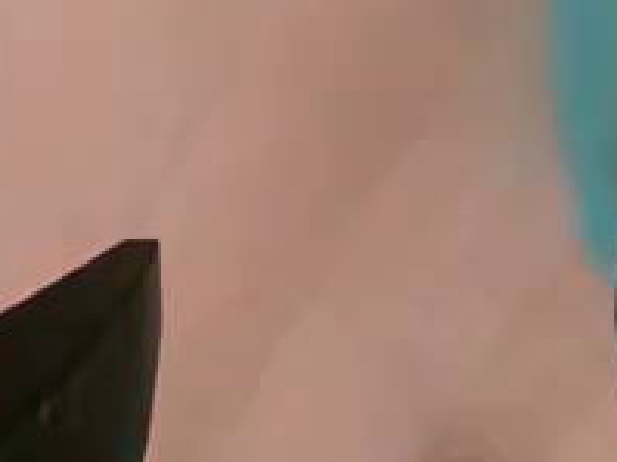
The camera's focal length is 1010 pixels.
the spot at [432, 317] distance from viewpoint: 10.4 inches
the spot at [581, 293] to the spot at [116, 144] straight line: 4.9 inches
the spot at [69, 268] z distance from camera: 3.7 inches
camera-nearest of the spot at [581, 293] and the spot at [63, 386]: the spot at [63, 386]
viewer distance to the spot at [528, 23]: 9.6 inches
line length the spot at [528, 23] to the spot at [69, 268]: 6.9 inches
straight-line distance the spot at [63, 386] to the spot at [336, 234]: 7.2 inches
